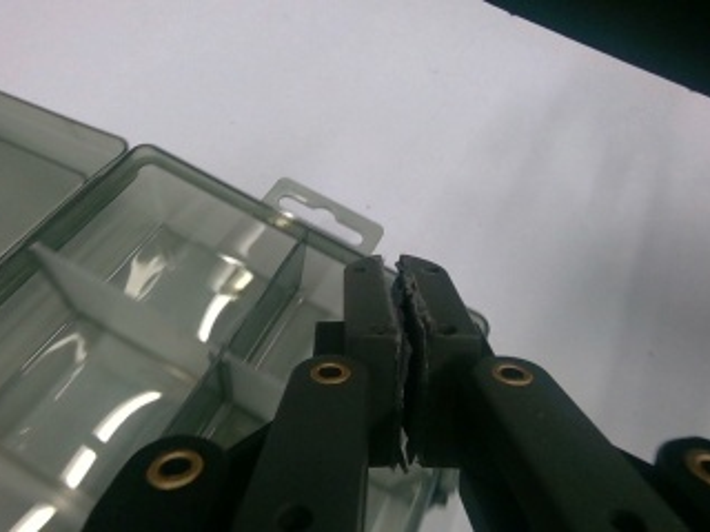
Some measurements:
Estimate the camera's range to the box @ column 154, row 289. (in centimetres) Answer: 17.9 cm.
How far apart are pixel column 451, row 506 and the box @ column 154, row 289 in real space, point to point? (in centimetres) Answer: 13.0 cm.
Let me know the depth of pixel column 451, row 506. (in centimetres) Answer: 15.9 cm.
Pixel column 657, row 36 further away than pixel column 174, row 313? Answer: Yes.
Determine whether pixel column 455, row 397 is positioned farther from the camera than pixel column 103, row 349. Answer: No.
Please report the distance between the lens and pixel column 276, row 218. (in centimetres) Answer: 16.2 cm.
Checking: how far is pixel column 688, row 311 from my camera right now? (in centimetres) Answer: 22.0 cm.
